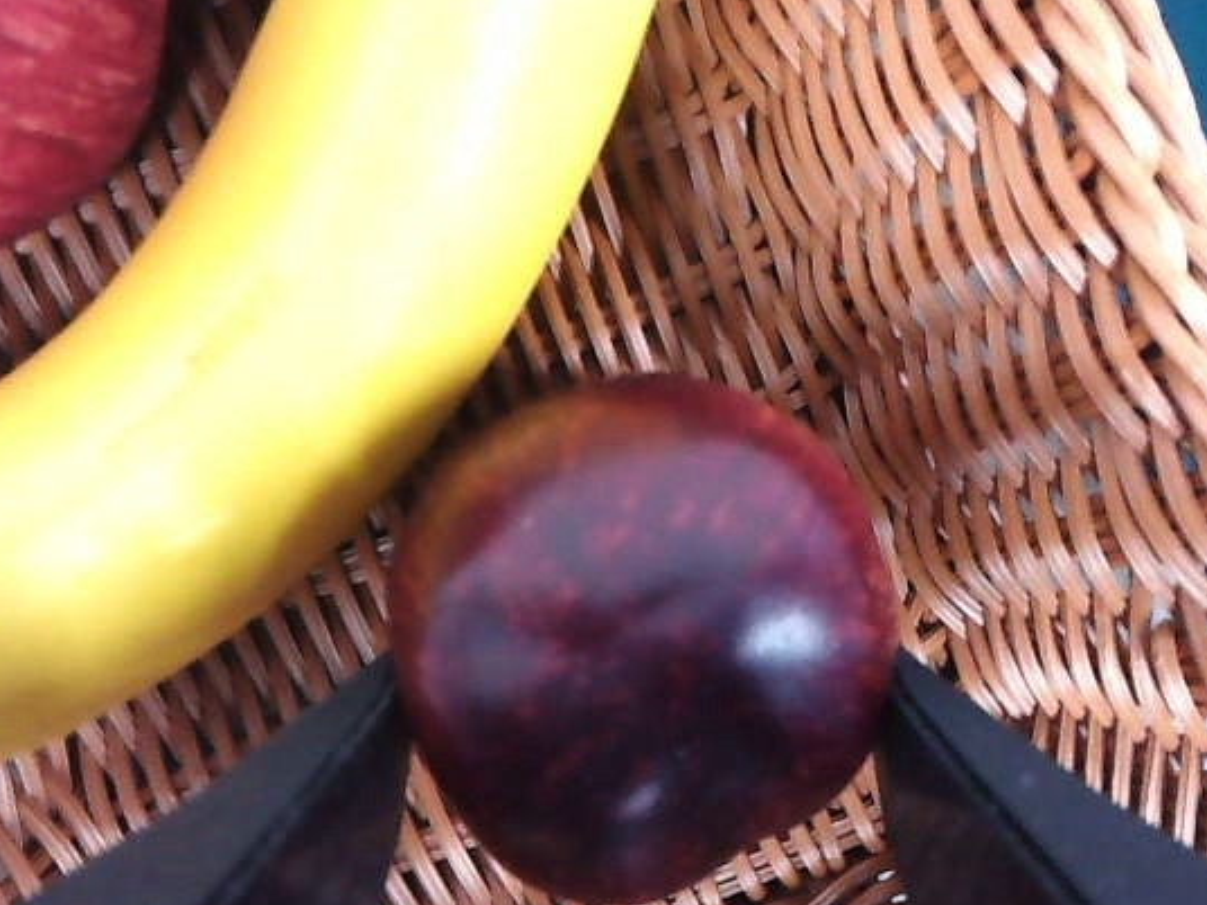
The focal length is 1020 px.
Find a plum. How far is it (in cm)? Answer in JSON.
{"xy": [647, 635], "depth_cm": 9.6}
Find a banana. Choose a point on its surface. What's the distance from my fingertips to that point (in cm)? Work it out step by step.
Where the fingertips would meet: at (653, 674), depth ≈ 12.3 cm
Banana: at (291, 293), depth ≈ 11.2 cm
Forward = object depth - fingertip depth = 11.2 - 12.3 = -1.1 cm
Right of the fingertips ≈ -4.0 cm
Down from the fingertips ≈ -4.4 cm
Straight-line distance = √(forward² + right² + down²) = √((-1.1)² + (-4.0)² + (-4.4)²) = 6.0 cm
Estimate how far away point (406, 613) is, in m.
0.10
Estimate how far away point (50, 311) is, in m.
0.15
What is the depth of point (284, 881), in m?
0.09
